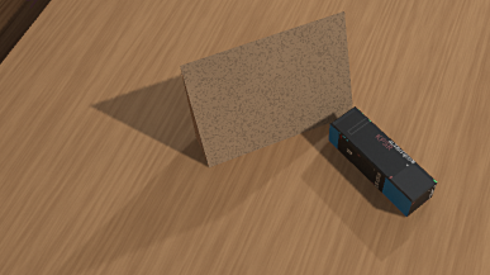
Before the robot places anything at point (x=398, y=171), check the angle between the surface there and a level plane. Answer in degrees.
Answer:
0°
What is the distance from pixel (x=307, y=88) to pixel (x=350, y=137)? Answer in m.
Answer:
0.035 metres
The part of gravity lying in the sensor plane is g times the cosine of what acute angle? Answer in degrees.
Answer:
57°
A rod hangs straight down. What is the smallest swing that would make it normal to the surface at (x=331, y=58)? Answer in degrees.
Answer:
71°
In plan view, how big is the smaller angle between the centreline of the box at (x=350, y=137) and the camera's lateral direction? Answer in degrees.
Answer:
53°
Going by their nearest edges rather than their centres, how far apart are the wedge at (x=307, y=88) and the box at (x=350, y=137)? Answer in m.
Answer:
0.006 metres
